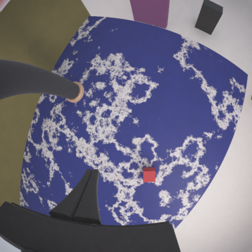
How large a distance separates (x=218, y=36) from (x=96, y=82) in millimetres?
1709

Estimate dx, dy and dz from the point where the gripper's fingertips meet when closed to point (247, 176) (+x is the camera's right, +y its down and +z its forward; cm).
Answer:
(149.9, 55.5, 78.5)

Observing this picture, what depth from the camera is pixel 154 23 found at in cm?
113.0

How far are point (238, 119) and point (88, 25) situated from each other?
84.9cm

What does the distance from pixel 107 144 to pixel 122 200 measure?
243 millimetres

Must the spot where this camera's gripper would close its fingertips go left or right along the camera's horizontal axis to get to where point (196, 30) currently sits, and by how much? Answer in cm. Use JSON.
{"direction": "right", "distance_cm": 90.0}

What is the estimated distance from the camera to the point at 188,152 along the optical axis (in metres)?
0.41

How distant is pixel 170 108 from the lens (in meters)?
0.43

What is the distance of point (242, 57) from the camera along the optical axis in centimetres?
94.9

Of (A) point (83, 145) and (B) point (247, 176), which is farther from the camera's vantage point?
(B) point (247, 176)

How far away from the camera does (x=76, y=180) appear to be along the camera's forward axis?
49.4 centimetres

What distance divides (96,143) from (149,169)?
0.22 metres

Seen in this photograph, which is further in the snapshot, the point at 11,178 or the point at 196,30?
the point at 196,30

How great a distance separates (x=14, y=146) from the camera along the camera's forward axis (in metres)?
0.48

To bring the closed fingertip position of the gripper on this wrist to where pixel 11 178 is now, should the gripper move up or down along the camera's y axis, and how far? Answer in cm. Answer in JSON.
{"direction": "down", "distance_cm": 27.2}

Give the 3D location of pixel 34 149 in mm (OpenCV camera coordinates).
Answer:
(-493, 127, 548)

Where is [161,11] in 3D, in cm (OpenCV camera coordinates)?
(36.7, -119.3, 88.8)

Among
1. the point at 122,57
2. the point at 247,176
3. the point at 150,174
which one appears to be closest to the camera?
the point at 150,174

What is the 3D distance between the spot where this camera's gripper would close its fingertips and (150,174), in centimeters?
30.6

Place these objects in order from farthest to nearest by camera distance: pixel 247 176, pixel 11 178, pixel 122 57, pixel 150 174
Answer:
pixel 247 176
pixel 11 178
pixel 122 57
pixel 150 174

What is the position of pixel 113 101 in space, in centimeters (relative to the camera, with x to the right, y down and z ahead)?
(-4.8, -9.1, 46.8)

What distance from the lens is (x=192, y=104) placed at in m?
0.41

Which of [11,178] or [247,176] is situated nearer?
[11,178]

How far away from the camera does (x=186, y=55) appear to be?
417 millimetres

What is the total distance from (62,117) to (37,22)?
0.45 meters

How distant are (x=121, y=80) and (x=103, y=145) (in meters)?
0.26

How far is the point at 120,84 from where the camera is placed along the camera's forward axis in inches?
18.30
